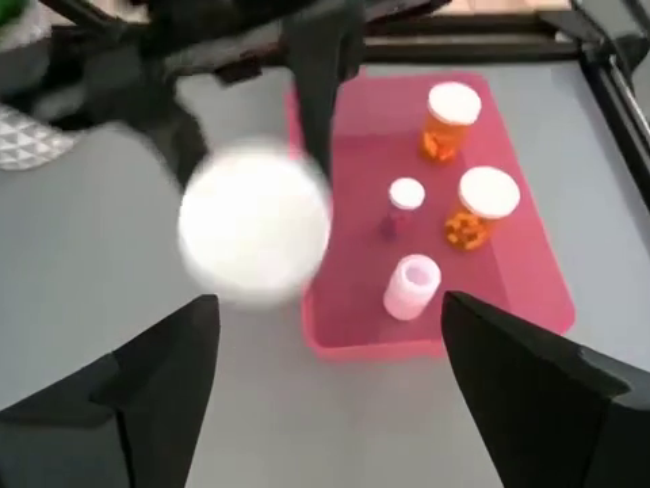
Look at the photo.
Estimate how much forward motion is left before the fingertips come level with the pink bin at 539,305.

Approximately 191 millimetres

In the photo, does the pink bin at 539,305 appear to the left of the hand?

No

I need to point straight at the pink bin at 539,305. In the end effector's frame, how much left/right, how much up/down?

Right by 167 millimetres, then down by 103 millimetres

